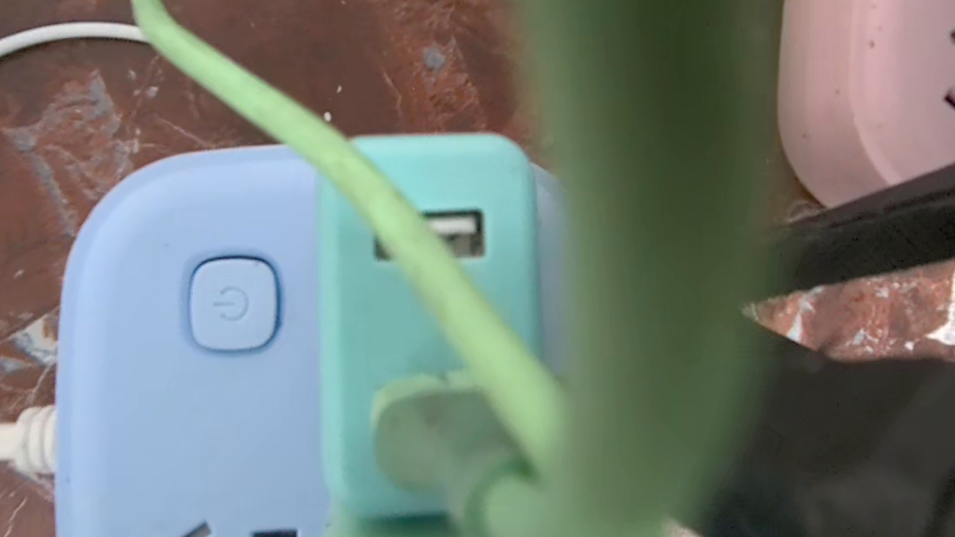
Width of the button please. Measure in cm. Answer in a sentence.
Answer:
The button is approximately 1.5 centimeters in width.
Out of the button and the light blue socket near (386,343), which is closer in? Answer in a sentence.
Answer:
Of the button and the light blue socket near (386,343), the shallower in depth is the light blue socket.
